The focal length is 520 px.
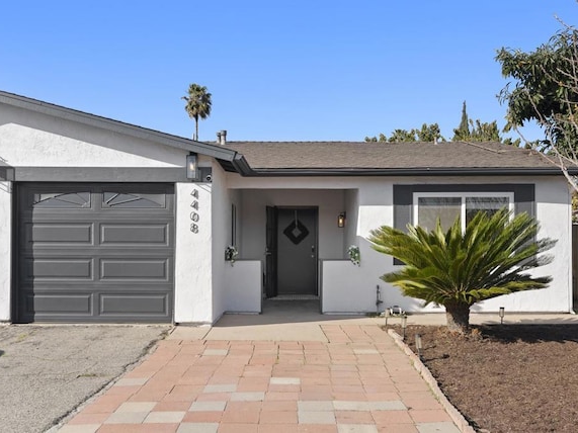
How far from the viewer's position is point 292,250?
12516 mm

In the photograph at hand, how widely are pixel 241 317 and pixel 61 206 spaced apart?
3555mm

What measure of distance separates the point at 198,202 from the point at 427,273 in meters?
3.72

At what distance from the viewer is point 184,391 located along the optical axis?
5.14 meters

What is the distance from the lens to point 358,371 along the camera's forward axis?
19.3ft

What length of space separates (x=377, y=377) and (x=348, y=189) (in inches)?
223

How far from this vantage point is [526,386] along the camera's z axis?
5064 millimetres

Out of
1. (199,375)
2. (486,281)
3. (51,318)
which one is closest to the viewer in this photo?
(199,375)

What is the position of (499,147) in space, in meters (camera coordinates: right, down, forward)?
(4.90, -1.61, 11.98)

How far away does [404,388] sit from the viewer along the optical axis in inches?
205

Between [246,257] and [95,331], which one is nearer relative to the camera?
[95,331]

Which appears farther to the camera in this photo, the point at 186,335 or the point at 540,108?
the point at 540,108

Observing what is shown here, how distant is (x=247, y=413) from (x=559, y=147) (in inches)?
384

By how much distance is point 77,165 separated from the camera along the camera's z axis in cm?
832

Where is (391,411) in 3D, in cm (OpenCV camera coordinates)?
(90, 172, 457)

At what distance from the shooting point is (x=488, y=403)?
182 inches

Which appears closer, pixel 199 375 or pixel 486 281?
pixel 199 375

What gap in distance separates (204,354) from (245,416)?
229cm

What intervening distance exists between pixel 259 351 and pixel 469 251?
3.03 m

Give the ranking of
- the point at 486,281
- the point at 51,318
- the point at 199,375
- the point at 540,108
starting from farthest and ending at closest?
the point at 540,108
the point at 51,318
the point at 486,281
the point at 199,375

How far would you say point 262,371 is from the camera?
5.82m

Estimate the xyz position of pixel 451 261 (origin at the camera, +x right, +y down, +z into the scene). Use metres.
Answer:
(2.12, 0.59, 6.71)

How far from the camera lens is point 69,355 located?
6.53 metres
